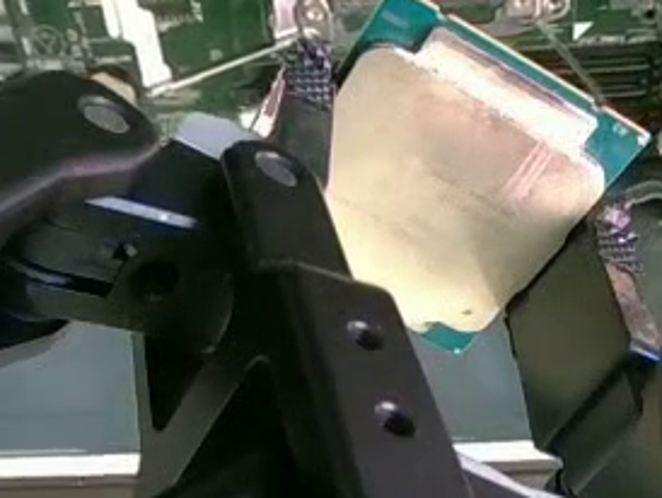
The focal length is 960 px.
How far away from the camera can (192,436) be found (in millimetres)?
96

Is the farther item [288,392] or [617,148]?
[617,148]

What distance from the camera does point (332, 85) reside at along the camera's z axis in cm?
13.7

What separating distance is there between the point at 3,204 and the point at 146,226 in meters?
0.018

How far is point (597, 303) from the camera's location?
13.7 cm

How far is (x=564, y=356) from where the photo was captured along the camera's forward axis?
0.139 meters

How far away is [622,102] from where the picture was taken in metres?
0.341

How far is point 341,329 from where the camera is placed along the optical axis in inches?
3.37

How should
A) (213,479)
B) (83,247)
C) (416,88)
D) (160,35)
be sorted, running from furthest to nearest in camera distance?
(160,35) > (416,88) > (83,247) > (213,479)

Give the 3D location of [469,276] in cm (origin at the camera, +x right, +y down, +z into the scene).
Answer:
(2.3, 0.4, 15.5)

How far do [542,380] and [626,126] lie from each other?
40 millimetres

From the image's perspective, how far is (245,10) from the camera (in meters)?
0.332

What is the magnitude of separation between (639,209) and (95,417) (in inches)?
7.80

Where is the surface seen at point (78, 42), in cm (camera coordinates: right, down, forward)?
(-8.9, -7.3, 34.3)

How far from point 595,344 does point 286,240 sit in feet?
0.180

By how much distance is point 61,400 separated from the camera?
0.272 m

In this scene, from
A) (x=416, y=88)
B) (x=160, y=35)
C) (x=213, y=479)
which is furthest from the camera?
(x=160, y=35)

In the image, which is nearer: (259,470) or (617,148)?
(259,470)

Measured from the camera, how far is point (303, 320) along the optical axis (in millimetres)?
85

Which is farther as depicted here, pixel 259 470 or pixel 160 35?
pixel 160 35

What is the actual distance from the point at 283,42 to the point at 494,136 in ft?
0.672

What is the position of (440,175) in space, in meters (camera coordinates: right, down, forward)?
(0.017, -0.011, 0.144)

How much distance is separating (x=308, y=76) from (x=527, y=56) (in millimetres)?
212
